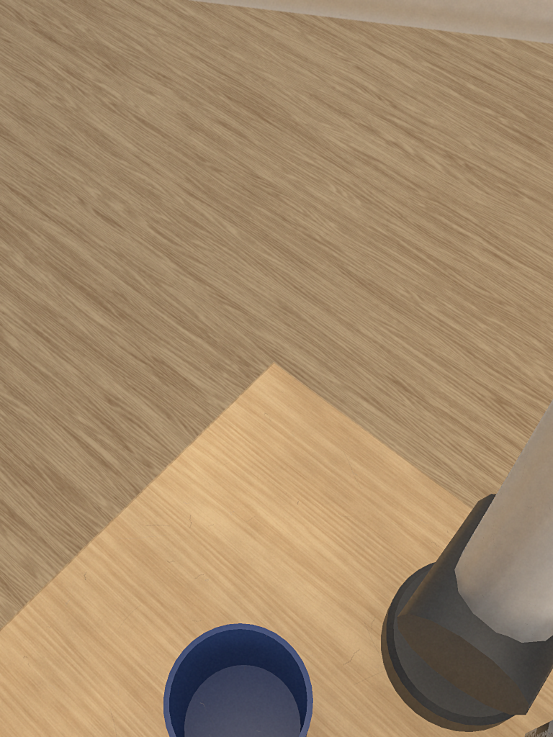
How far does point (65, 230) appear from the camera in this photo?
1861 millimetres

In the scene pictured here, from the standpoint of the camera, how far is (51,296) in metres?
1.763

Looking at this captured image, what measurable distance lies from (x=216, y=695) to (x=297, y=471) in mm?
161

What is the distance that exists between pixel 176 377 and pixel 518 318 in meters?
0.741

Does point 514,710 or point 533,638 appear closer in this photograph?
point 533,638

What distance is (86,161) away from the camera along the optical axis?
1.976 metres

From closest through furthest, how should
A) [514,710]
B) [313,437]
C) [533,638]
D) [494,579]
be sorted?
1. [494,579]
2. [533,638]
3. [514,710]
4. [313,437]

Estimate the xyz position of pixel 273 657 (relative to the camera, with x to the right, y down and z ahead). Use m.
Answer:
(-0.001, 0.166, 0.466)

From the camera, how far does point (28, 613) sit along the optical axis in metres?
0.529

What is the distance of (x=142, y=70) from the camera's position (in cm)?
215.2

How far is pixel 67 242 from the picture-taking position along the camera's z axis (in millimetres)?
1842

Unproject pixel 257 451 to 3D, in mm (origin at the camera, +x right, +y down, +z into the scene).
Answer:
(-14, 61, 591)

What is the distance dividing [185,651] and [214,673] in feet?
0.303

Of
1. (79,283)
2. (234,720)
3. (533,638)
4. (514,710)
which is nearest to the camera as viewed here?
(533,638)

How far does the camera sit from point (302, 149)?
2007mm

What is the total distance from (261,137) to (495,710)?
5.732ft

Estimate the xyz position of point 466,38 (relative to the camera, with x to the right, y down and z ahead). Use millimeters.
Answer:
(526, -912, 2239)

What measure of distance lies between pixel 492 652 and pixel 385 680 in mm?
153

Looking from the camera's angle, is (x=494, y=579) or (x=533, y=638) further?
(x=533, y=638)

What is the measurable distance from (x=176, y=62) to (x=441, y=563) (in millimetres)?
2007

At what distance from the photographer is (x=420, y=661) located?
48.2 centimetres

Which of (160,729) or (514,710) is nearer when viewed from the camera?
(514,710)

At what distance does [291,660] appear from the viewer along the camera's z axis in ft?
1.422
